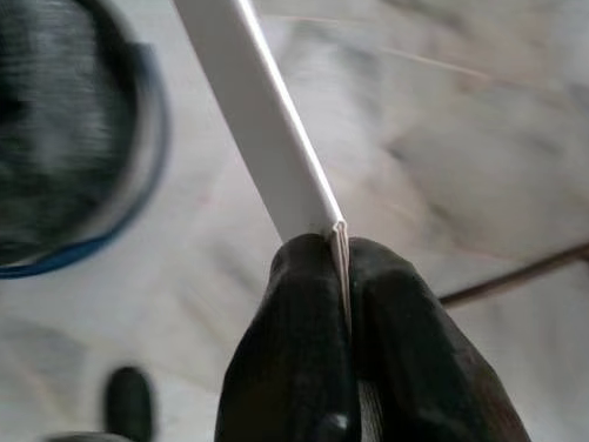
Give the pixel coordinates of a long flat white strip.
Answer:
[245,88]

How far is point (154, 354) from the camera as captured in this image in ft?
2.133

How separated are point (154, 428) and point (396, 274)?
26.10 inches

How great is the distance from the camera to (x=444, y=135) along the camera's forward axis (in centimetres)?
83.3

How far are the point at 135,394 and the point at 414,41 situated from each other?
704mm

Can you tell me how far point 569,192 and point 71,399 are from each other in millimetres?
872

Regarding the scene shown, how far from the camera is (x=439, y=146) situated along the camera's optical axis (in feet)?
2.726

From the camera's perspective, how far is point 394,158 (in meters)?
0.812

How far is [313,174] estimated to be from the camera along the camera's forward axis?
93 millimetres

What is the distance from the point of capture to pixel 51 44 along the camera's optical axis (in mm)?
416

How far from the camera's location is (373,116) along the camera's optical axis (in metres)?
0.804

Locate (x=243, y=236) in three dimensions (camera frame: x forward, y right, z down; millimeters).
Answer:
(700, -75, 23)

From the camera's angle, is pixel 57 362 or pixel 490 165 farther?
pixel 490 165

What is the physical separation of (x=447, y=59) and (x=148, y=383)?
0.706m

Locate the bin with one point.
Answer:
(5, 118)

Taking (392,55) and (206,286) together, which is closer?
(206,286)

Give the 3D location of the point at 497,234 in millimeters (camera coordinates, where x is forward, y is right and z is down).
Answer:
(852, 349, 23)

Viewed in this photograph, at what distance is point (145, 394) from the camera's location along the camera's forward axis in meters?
0.630

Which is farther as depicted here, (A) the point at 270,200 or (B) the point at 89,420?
(B) the point at 89,420
